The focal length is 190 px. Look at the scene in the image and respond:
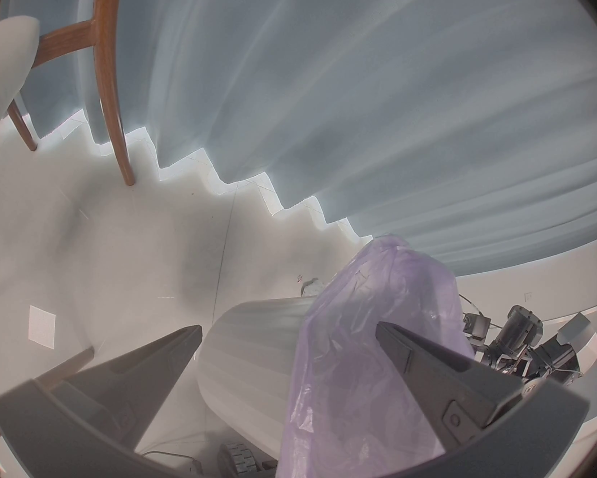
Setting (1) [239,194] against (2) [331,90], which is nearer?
(2) [331,90]

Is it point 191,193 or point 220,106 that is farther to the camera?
point 191,193

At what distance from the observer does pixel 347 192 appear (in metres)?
0.709

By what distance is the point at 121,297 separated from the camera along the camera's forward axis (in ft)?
1.063

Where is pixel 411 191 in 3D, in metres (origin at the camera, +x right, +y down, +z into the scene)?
(0.370, -0.153, 0.556)

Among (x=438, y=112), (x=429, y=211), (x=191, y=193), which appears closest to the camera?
(x=438, y=112)

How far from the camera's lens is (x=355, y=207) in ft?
2.378

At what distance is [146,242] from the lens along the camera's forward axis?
37.5 centimetres

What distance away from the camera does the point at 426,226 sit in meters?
0.772

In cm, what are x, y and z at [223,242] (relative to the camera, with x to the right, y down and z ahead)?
(-21.3, 1.0, 51.0)

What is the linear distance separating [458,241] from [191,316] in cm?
122.3

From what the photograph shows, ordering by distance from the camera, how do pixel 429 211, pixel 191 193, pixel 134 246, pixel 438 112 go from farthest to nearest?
pixel 429 211
pixel 191 193
pixel 134 246
pixel 438 112

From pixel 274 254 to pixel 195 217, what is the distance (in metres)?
0.282

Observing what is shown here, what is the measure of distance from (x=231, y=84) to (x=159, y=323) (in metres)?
0.568

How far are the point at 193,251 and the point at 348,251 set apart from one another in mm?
669

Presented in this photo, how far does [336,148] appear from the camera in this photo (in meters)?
0.477

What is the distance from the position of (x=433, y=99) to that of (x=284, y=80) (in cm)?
29.8

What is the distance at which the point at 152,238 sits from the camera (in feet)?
1.268

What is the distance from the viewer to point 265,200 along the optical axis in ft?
2.137

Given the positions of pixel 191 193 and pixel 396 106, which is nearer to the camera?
pixel 396 106

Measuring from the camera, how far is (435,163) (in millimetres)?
463

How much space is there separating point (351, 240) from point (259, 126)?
0.693 metres

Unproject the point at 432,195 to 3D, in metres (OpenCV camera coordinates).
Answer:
(0.489, -0.154, 0.597)
